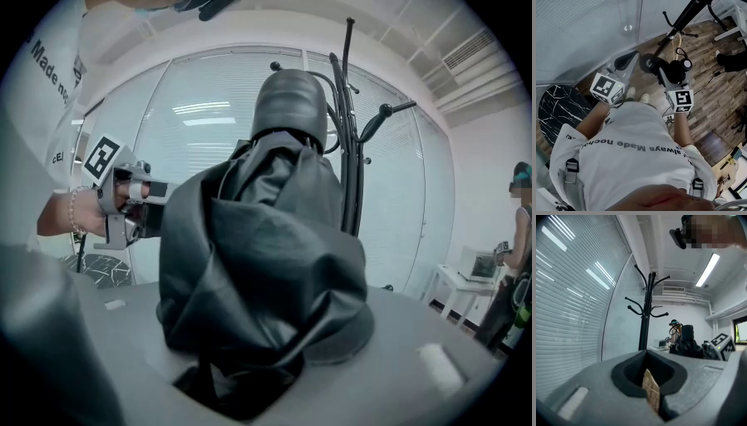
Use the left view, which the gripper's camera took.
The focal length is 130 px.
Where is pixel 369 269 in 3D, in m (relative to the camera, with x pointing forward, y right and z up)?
(0.571, 0.603, -0.344)

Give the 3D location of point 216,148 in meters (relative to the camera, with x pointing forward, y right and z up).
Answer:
(0.580, -0.248, 0.319)

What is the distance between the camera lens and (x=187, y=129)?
23.51 inches

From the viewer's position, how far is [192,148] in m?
0.590

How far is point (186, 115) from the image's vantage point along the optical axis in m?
0.602

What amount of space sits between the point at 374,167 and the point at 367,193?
168 mm

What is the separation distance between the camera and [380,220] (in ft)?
1.865

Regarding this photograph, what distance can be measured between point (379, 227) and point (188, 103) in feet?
4.626

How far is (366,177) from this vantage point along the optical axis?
1.896 feet

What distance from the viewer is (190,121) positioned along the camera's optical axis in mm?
596

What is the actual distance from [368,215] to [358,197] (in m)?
0.478

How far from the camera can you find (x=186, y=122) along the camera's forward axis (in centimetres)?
59.9

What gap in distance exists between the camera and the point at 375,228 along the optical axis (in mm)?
574

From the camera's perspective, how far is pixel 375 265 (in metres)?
0.568

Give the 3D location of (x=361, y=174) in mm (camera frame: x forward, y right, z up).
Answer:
(250, 227, 85)
